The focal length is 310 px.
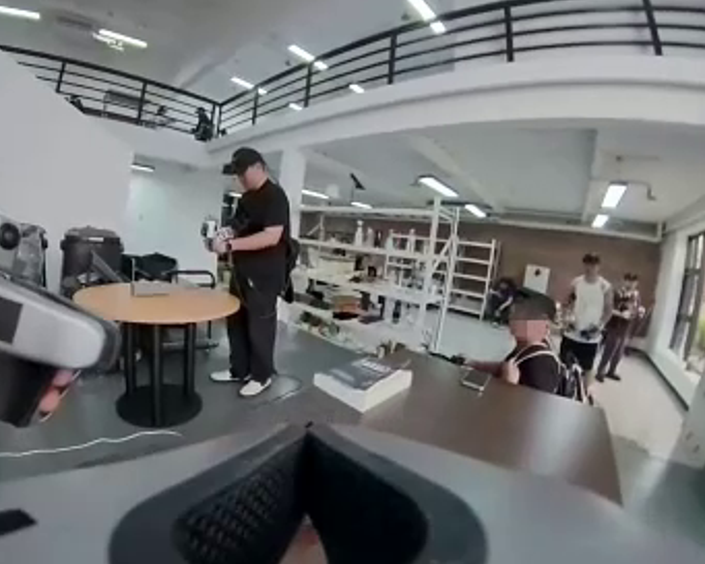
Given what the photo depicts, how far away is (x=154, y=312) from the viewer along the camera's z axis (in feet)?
4.406

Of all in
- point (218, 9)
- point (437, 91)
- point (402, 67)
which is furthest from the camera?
point (218, 9)

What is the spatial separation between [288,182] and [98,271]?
2651 millimetres

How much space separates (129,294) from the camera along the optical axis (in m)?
1.596

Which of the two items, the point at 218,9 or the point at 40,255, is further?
the point at 218,9

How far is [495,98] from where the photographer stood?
90.81 inches

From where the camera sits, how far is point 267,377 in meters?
2.270

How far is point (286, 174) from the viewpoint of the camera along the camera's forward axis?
13.008 feet

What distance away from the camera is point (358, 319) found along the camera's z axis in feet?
11.829

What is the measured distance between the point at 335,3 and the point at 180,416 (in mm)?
6588

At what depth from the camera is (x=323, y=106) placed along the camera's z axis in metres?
3.361

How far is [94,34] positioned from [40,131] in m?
5.665

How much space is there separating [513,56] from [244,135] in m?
3.793

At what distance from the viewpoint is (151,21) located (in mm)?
5005

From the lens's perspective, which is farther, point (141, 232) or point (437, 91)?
point (141, 232)

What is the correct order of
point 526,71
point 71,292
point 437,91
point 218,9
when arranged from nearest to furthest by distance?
point 71,292, point 526,71, point 437,91, point 218,9

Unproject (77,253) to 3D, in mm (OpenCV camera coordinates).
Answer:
(-2479, -256, 2169)

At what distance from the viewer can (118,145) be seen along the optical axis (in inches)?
117.23

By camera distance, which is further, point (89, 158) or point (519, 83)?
point (89, 158)

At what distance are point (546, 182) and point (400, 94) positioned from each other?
302.3cm

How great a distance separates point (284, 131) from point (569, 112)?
331.2cm

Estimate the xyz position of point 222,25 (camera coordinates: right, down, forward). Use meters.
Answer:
(-2.723, -5.769, 5.329)

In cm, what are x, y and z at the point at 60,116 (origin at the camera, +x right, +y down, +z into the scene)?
(-310.6, -182.5, 224.3)
